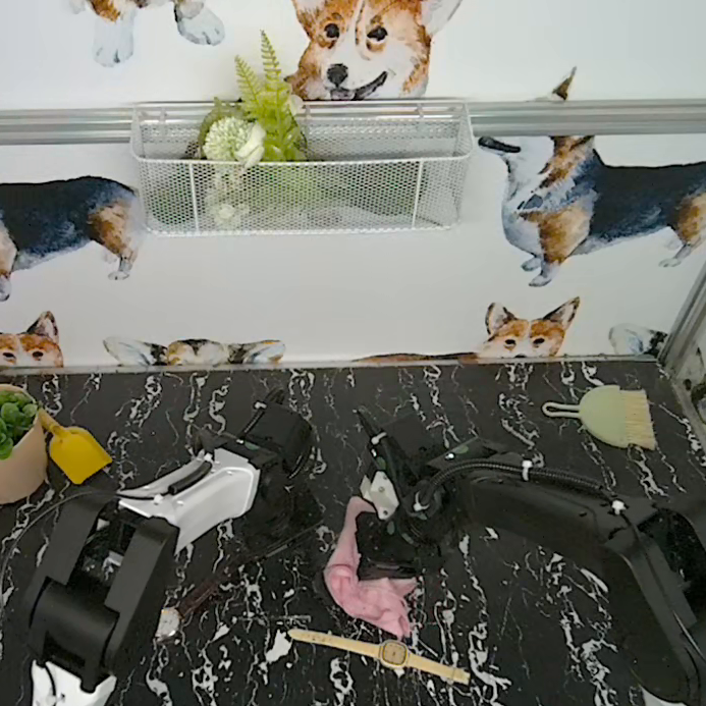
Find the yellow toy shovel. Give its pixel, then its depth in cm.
(79, 457), 111.8 cm
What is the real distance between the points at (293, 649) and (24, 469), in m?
0.418
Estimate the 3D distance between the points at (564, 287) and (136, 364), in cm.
69.9
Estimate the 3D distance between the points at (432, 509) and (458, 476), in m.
0.051
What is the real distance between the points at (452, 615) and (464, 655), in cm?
5.4
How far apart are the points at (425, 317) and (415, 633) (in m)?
0.519
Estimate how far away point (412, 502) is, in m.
0.748
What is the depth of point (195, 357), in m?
1.271
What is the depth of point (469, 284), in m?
1.177
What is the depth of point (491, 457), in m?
0.720
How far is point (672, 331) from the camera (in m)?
1.241
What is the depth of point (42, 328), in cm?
121.4
